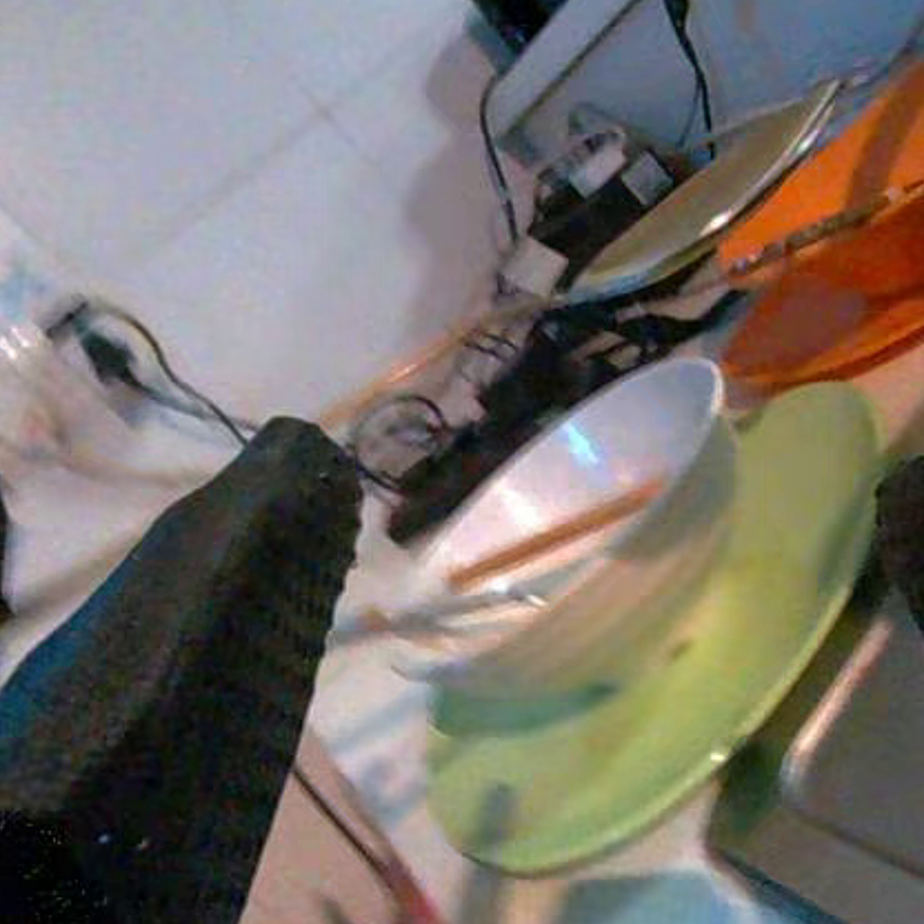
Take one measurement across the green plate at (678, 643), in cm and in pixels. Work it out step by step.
True span ~ 19.2 cm
Opposite edges: (453, 842), (878, 468)
Apparent span = sqrt((878 - 453)**2 + (842 - 468)**2) = 566 px
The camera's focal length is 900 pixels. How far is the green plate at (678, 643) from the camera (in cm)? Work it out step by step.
Depth = focal length * true span / apparent span = 900 * 19.2 / 566 = 30.5 cm
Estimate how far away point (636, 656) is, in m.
0.288
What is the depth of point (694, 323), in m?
0.610
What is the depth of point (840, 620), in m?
0.263
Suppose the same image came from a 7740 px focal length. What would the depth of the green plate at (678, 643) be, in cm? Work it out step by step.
Depth = focal length * true span / apparent span = 7740 * 19.2 / 566 = 262.6 cm
